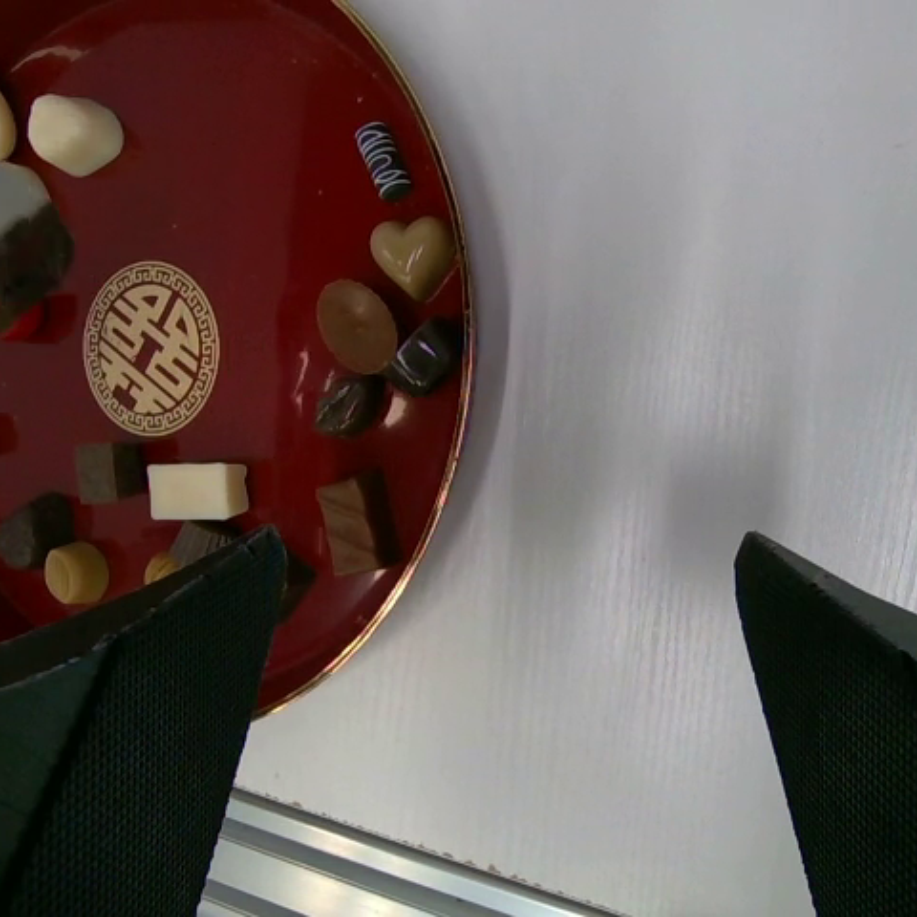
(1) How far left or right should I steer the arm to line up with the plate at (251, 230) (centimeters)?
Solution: Roughly 10.0 centimeters to the left.
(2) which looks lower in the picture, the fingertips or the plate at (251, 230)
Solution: The fingertips are lower in the picture.
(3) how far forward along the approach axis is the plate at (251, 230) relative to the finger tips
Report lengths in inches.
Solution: Around 6.5 inches forward.
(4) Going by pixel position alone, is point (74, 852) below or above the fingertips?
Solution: In the photo, point (74, 852) is below the fingertips.
